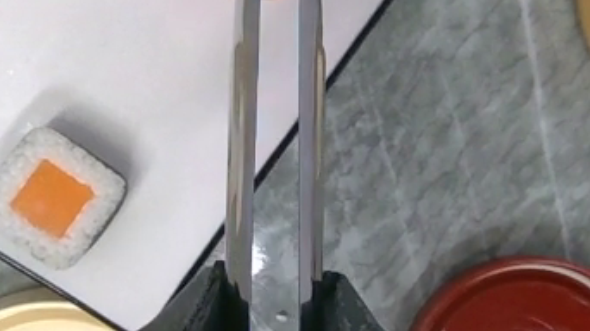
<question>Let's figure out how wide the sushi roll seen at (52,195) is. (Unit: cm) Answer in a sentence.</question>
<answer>The sushi roll seen at (52,195) has a width of 4.1 centimeters.</answer>
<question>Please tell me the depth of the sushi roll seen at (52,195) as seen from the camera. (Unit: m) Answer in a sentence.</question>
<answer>The range from the camera to the sushi roll seen at (52,195) is 0.235 meters.</answer>
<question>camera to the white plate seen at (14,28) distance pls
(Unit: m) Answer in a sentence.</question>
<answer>The camera is separated from the white plate seen at (14,28) by 0.242 meters.</answer>
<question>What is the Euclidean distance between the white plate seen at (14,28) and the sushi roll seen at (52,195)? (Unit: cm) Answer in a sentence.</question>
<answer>In the real scene, the white plate seen at (14,28) and the sushi roll seen at (52,195) are separated by 6.3 centimeters, point to point.</answer>
